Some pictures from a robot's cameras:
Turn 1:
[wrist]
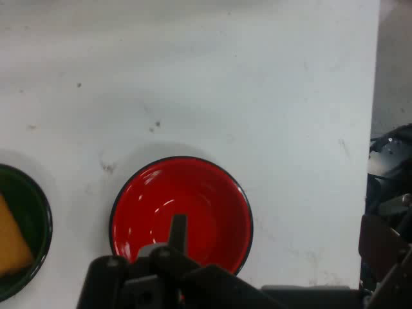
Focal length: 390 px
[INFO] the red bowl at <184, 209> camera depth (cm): 46.2
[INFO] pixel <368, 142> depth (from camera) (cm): 49.7
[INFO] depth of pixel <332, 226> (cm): 47.1
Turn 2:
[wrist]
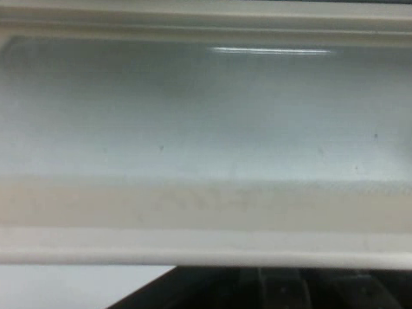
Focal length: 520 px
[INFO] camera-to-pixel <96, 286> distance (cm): 33.9
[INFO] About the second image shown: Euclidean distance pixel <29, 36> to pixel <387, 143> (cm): 27.0
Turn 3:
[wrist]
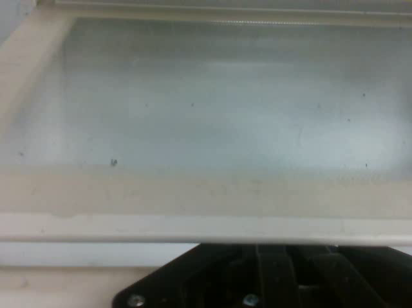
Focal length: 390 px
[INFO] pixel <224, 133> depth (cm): 33.8
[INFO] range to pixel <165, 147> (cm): 33.3
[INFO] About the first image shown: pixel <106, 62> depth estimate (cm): 52.7
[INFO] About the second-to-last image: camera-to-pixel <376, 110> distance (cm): 39.4
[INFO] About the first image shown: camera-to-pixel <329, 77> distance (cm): 52.2
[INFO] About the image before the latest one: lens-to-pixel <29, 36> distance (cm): 37.4
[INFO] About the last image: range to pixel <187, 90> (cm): 34.9
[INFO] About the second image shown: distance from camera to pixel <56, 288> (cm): 33.7
